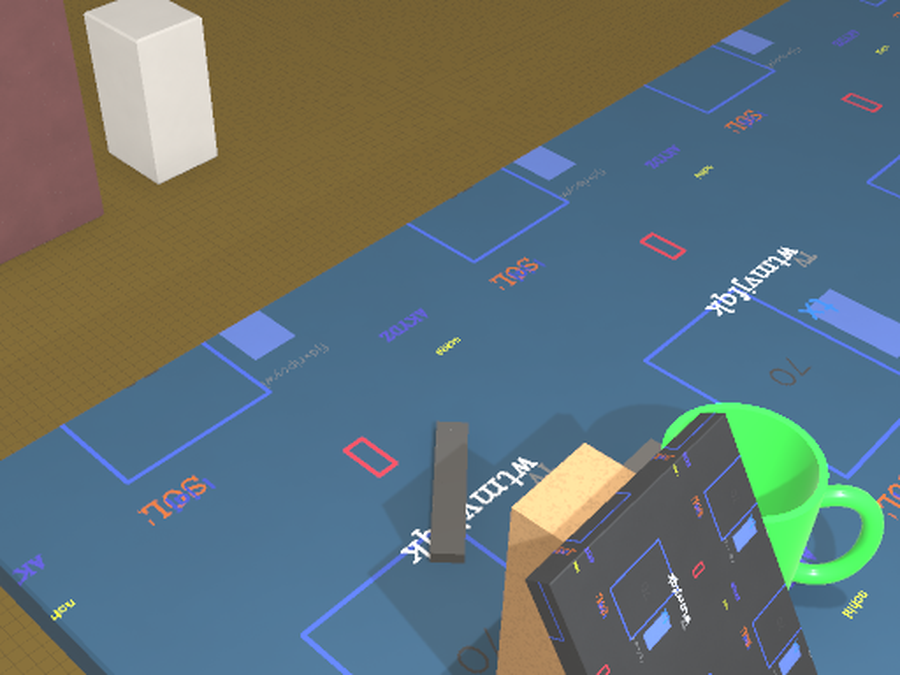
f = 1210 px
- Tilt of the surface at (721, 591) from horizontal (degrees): 58°
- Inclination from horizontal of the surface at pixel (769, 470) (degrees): 89°
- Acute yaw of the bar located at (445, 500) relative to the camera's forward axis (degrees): 0°
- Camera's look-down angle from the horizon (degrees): 41°
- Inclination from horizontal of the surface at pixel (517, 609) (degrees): 90°
